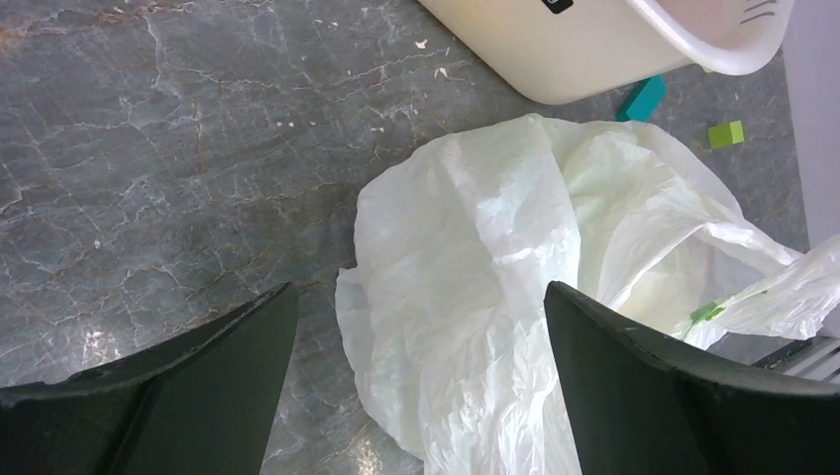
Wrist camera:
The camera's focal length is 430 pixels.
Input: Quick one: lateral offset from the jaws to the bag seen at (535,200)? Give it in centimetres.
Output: Right 5.6 cm.
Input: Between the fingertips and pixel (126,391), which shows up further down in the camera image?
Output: Pixel (126,391).
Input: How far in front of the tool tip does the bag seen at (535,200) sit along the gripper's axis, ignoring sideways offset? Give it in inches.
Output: About 2.7 in.
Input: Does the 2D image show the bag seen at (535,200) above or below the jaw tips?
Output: Above.
